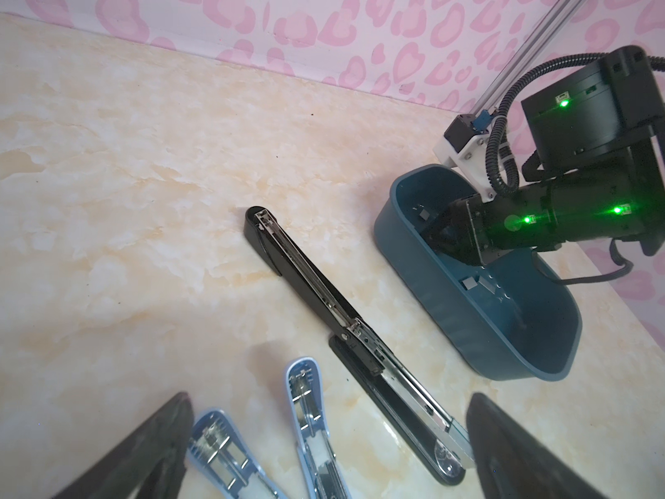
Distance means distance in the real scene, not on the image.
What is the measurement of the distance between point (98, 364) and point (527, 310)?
453 mm

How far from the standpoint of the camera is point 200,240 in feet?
0.857

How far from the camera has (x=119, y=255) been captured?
0.226m

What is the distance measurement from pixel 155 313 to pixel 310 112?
0.358 metres

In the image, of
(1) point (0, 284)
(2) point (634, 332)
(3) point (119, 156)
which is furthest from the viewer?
(2) point (634, 332)

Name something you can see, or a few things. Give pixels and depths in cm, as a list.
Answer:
- black stapler [305,277]: 25.5 cm

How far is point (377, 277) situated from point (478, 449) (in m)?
0.237

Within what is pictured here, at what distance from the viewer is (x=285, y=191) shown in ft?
1.106

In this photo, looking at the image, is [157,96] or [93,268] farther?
[157,96]

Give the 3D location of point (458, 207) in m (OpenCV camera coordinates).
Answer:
(0.129, -0.041, 0.291)

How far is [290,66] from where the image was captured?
1.655 ft

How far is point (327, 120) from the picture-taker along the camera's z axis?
0.453 meters

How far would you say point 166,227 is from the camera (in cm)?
25.4

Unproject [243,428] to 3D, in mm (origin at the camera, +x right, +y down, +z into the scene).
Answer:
(-64, 121, 200)

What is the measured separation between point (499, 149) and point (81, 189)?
1.275 feet

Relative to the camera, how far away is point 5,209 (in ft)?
0.692

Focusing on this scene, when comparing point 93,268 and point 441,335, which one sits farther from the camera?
point 441,335

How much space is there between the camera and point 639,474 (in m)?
0.326
